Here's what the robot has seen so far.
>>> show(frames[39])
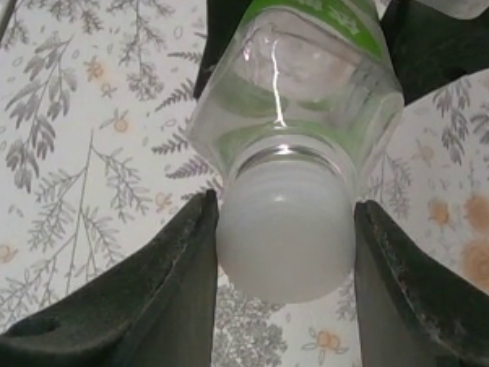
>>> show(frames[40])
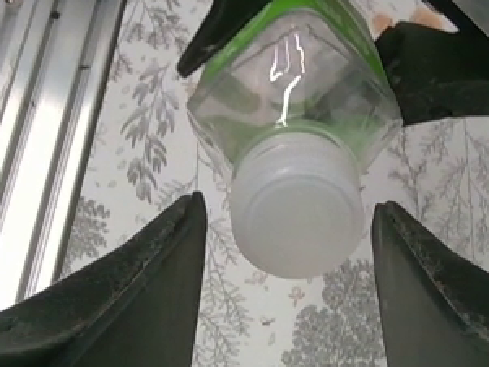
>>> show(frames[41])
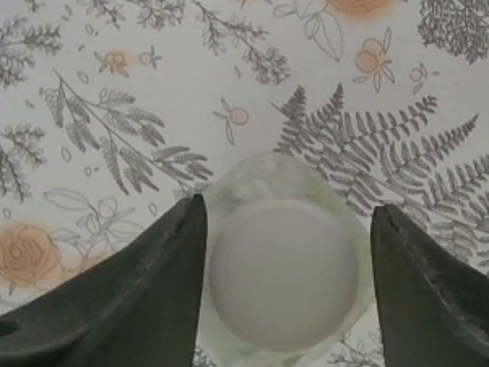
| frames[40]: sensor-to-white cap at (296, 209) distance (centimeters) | 14.9 |
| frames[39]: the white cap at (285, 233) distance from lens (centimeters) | 14.2 |
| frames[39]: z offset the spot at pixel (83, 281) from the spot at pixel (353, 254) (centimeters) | 25.6 |
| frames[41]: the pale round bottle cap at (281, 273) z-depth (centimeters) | 15.5 |
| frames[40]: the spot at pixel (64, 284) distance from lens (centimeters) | 9.7 |
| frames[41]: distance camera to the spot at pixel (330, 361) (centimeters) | 29.0 |
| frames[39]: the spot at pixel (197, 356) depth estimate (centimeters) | 11.4 |
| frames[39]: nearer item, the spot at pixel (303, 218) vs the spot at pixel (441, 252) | spot at pixel (303, 218) |
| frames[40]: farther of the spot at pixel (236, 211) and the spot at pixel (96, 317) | spot at pixel (236, 211) |
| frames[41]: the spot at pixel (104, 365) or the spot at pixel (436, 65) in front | spot at pixel (104, 365) |
